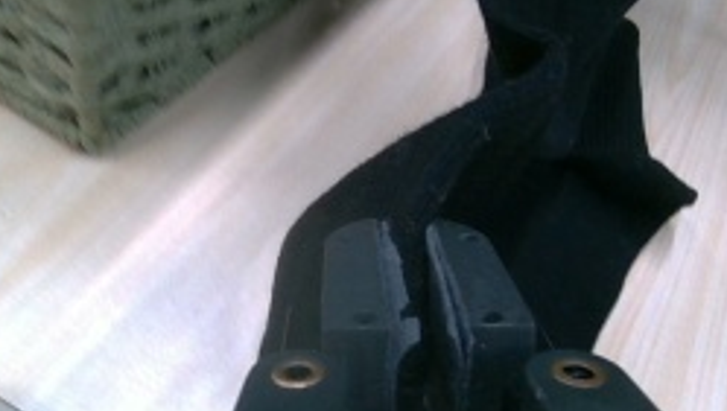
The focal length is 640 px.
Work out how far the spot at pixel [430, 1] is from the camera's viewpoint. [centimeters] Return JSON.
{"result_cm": 30.0}
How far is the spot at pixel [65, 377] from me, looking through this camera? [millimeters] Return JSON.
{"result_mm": 152}
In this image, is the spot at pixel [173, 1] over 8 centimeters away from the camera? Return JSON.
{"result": true}
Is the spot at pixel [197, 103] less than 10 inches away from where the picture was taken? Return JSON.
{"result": true}
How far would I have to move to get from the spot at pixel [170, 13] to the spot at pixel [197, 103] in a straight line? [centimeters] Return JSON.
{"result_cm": 3.7}
